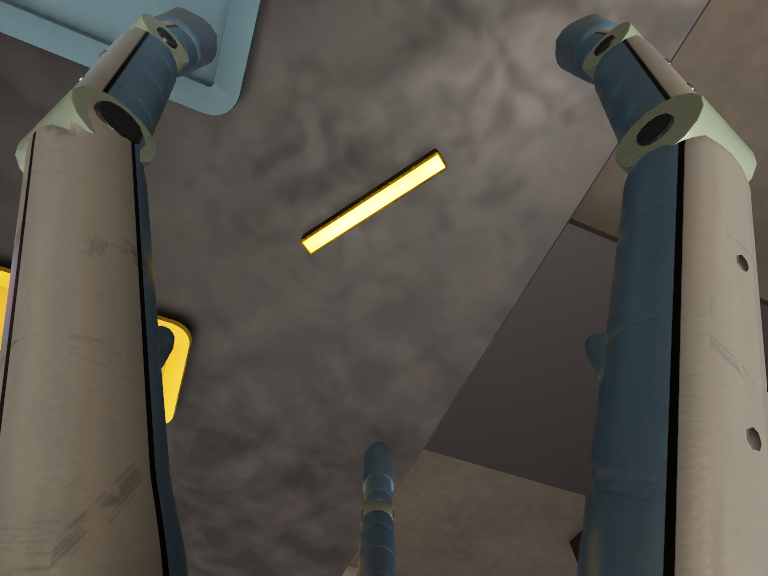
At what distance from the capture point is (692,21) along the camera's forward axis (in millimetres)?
222

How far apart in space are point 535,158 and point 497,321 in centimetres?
11.5

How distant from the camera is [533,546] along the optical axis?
1.765 metres

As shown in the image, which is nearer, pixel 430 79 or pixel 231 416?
pixel 430 79

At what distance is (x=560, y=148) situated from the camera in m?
0.252

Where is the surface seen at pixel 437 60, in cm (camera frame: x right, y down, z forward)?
(2.9, -12.1, 23.1)

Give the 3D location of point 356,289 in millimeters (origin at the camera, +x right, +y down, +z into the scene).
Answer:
(-19, 1, 298)

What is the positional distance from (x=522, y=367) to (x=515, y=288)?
0.455 m

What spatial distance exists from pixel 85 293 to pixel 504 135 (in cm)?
24.3

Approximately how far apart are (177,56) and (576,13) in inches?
8.16

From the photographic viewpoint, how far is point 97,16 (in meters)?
0.219

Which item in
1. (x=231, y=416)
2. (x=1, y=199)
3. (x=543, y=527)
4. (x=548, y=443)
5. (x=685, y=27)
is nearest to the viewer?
(x=685, y=27)

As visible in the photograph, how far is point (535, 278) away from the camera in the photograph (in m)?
0.631

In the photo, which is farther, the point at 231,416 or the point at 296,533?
the point at 296,533

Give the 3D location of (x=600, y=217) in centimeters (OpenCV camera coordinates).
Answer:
(54.5, -17.7, 108.8)

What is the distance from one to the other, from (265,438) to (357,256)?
0.189 m

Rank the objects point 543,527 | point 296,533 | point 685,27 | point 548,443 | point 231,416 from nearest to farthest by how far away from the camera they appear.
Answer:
point 685,27 < point 231,416 < point 296,533 < point 548,443 < point 543,527

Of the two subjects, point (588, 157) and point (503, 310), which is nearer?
point (588, 157)

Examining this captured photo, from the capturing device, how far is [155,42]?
0.309ft

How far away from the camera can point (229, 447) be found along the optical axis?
373 millimetres

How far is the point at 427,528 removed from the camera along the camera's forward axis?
170.8 centimetres

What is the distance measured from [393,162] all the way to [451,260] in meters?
0.075

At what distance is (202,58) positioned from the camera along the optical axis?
0.121 meters
